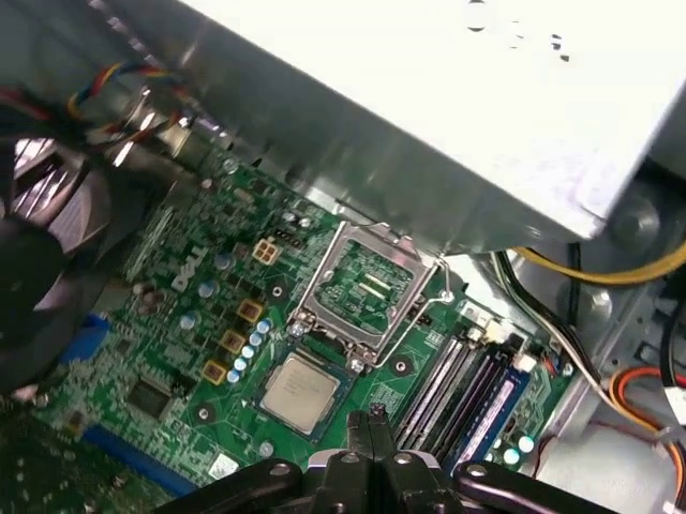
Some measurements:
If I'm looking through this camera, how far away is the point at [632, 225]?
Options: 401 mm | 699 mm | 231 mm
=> 231 mm
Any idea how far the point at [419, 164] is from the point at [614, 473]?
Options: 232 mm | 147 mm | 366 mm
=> 232 mm
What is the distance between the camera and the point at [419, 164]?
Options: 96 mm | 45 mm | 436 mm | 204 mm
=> 96 mm
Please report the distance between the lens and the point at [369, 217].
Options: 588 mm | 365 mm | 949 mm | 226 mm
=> 226 mm
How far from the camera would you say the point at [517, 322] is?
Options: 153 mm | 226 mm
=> 226 mm
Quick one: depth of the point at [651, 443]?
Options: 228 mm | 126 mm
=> 228 mm
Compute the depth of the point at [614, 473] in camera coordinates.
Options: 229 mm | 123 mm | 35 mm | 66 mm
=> 229 mm
